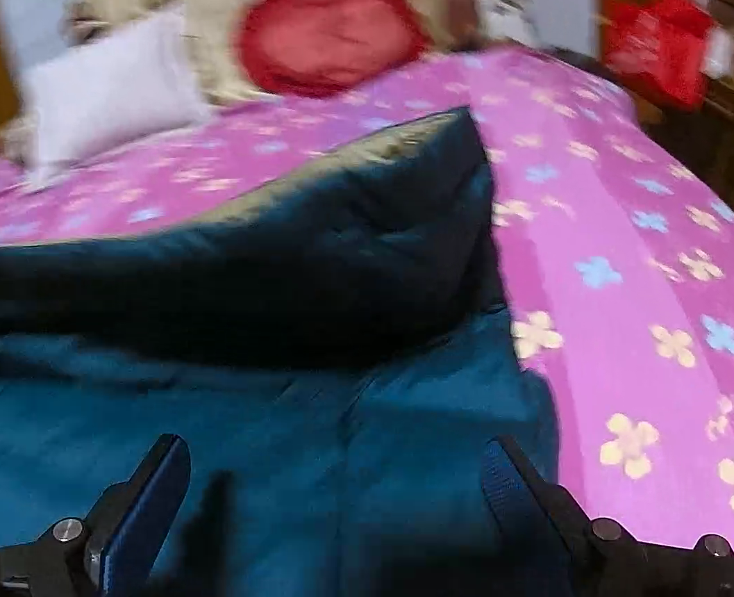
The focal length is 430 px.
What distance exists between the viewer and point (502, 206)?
0.39 m

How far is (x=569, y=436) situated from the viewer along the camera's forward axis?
0.21 meters

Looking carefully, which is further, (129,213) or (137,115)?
(137,115)

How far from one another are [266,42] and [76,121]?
18.54 inches

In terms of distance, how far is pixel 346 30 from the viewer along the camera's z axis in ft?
2.81

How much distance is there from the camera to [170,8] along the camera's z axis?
0.78m

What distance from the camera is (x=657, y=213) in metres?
0.36

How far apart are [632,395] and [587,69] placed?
1.11m

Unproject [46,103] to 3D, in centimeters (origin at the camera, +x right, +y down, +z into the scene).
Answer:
(-70.0, -45.8, 68.8)

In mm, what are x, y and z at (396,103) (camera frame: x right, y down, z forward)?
(55, -329, 673)

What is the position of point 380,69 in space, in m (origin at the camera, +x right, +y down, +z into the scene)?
(0.040, -0.514, 0.865)

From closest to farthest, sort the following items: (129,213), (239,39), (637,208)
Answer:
(637,208), (129,213), (239,39)

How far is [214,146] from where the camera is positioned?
24.34 inches

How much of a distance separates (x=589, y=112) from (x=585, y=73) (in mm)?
344

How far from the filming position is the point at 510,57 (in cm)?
82.1

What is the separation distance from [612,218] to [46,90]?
1.09 m

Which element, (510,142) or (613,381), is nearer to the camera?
(613,381)

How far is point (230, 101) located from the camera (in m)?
0.89

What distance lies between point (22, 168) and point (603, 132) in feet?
3.96

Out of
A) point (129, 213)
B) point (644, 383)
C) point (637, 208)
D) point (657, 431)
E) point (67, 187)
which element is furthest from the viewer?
point (67, 187)

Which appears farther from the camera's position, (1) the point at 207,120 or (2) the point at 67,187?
(1) the point at 207,120

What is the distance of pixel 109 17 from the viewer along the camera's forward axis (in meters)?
0.73

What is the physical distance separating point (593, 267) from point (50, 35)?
1.48 m
